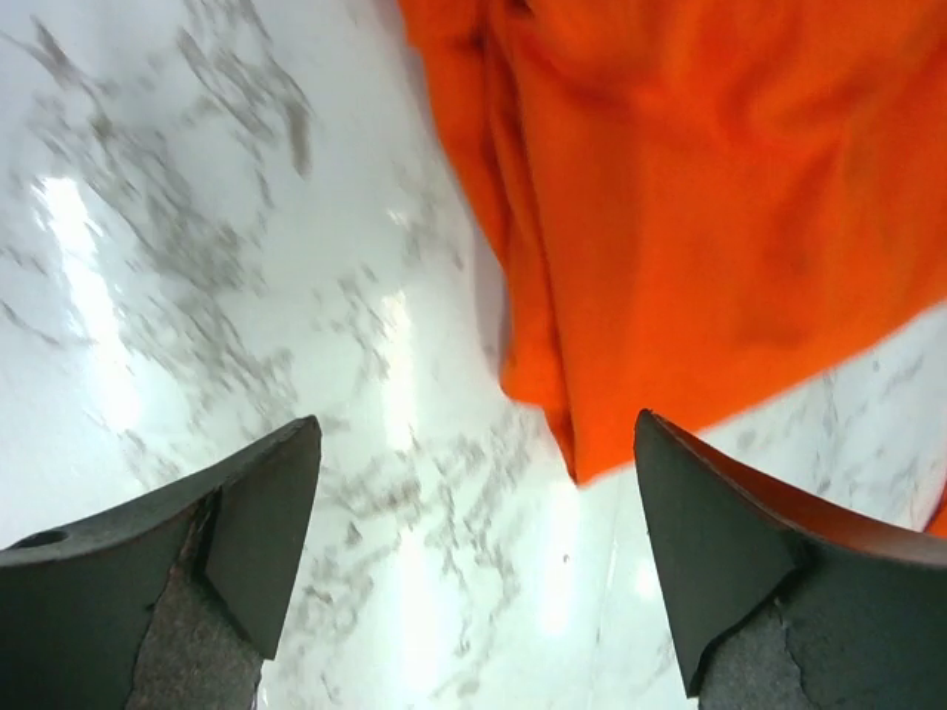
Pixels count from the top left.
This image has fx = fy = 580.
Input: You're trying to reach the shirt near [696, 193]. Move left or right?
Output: Right
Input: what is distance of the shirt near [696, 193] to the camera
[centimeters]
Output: About 19.0 cm
